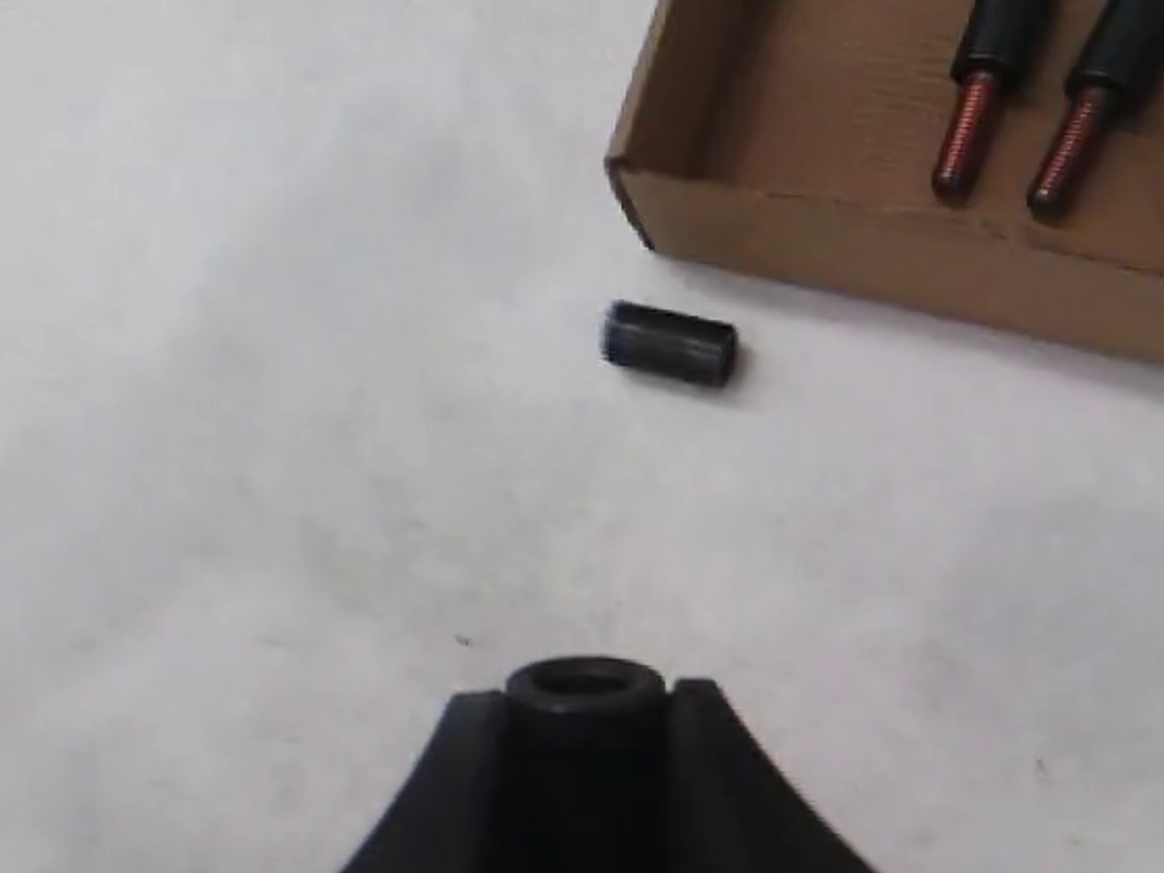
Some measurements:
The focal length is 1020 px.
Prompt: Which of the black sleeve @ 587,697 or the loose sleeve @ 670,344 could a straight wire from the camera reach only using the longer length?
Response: The loose sleeve.

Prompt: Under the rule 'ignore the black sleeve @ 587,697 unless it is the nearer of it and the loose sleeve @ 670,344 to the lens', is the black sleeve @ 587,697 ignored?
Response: No.

